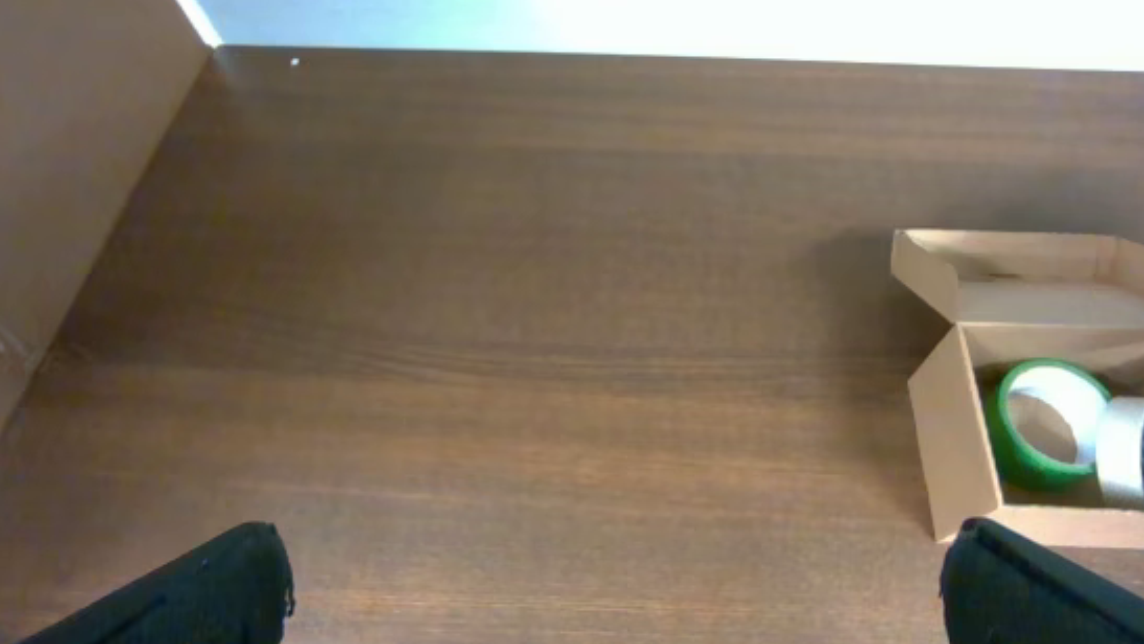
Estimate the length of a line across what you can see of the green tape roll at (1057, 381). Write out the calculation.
Real span ≈ 9.7 cm
Edge pixels: (1047, 360), (1047, 488)
Apparent span = 488 - 360 = 128 px
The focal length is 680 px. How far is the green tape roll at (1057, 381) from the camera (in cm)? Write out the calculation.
Depth = focal length × real span / apparent span = 680 × 9.7 / 128 = 51.5 cm
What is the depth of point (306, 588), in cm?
49.4
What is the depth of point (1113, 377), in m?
0.539
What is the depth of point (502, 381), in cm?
57.6
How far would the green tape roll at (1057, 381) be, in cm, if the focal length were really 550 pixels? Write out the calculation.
Depth = focal length × real span / apparent span = 550 × 9.7 / 128 = 41.7 cm
